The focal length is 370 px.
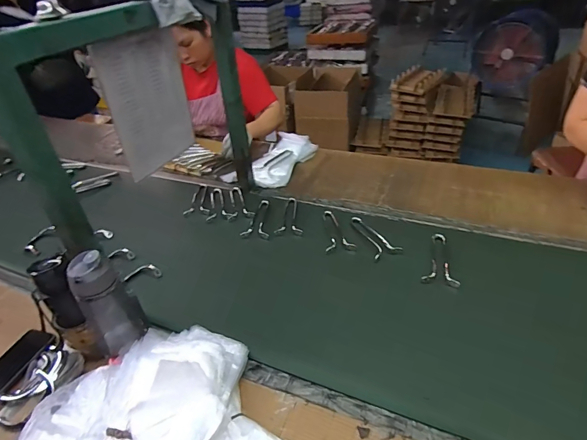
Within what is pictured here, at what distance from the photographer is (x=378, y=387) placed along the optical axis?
625mm

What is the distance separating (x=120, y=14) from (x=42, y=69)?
203.7cm

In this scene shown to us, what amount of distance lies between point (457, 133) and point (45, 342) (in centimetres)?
252.1

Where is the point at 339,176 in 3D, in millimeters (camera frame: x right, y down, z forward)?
(142, -137, 1168)

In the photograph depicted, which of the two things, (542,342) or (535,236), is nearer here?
(542,342)

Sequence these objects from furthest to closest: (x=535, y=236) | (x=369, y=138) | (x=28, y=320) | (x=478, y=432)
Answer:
(x=369, y=138)
(x=535, y=236)
(x=28, y=320)
(x=478, y=432)

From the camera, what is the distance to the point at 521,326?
0.61 metres

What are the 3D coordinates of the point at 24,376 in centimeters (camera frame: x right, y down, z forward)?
(-50.0, 29.0, 67.6)

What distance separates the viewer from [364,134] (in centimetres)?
283.6

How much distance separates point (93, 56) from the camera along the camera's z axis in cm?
58.8

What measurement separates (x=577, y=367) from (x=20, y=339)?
991mm

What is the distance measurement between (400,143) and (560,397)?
2.26 meters

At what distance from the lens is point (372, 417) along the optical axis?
586 millimetres

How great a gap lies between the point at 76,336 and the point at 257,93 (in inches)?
43.53

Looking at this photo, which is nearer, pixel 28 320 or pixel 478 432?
pixel 478 432

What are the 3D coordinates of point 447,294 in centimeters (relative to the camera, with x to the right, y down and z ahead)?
(26.9, 13.0, 66.5)

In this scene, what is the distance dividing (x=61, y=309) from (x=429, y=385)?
2.040ft

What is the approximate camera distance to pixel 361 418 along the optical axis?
58.4 cm

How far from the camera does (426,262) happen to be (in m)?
0.82

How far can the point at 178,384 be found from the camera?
497 mm

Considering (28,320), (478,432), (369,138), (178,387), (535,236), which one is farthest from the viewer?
(369,138)

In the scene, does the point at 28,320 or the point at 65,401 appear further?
the point at 28,320

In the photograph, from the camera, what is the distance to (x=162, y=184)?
46.66 inches
